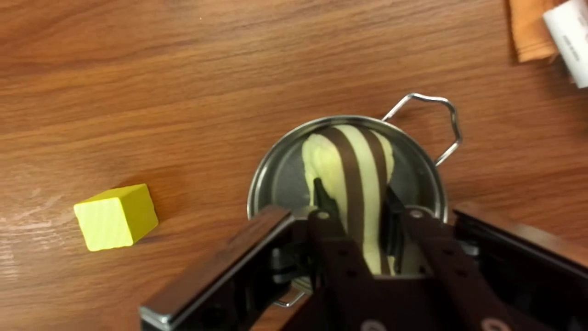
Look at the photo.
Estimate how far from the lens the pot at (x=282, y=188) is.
20.0cm

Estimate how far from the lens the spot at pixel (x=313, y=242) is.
11.1cm

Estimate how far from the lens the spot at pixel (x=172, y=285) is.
9.1cm

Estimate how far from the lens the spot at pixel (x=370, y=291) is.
8.0cm

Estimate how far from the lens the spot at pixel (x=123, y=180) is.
22.4cm

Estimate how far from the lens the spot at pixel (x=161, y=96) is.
20.8cm

